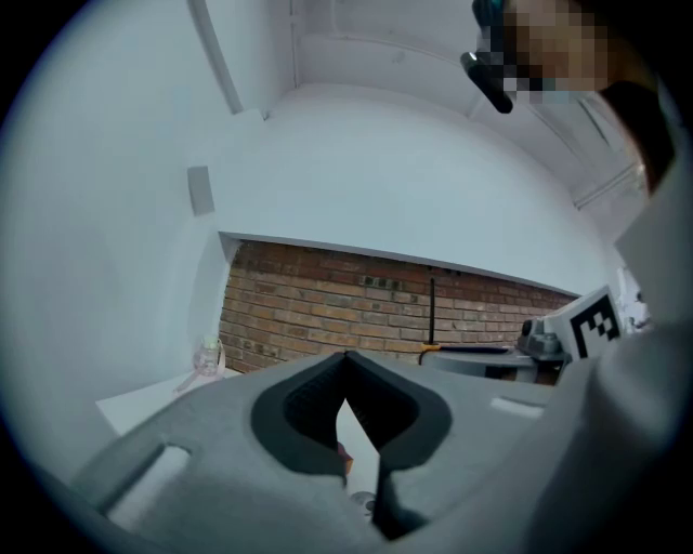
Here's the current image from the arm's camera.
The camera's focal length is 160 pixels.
**What's the distance to point (271, 173) from the camera position in mm?**
727

**Give the 3D distance separating point (423, 317) and point (341, 130). Use mm.**
1197

**I'd like to know how much farther point (341, 130) is than point (345, 229) from where the camera is. Use mm.**
141

**In this picture, how far from the camera is point (232, 259) in mm?**
785

**Give an estimate of the distance between point (232, 198) and point (345, 229). Use mm.**
609

**how far away is point (232, 198) from the camera in this shot
Use mm.**
685

